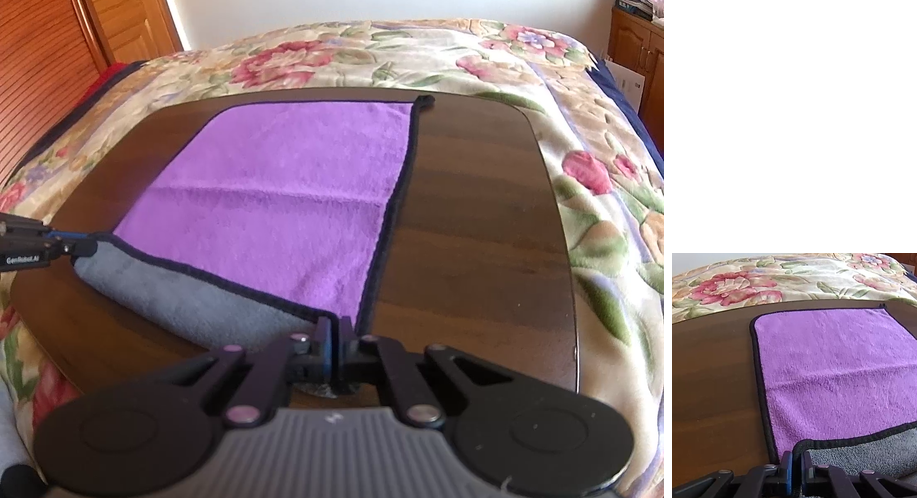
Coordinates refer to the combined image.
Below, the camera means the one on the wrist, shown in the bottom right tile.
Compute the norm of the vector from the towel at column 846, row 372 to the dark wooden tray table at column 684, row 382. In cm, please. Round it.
21 centimeters.
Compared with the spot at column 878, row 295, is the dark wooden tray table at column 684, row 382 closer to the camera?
Yes.
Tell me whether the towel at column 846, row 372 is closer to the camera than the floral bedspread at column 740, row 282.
Yes.
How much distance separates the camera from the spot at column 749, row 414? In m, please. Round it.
0.21 meters.
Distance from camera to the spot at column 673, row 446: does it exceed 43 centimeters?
No.
